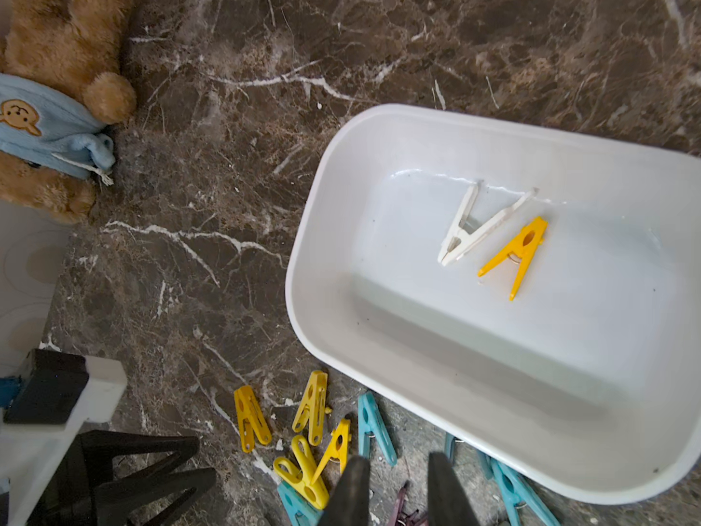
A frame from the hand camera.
**which way from the jaws is the white clothespin seen at (468, 242) in the image, right or left?**
right

**From the yellow clothespin seen at (518, 253), is the gripper toward the left or right edge of the image?**
left

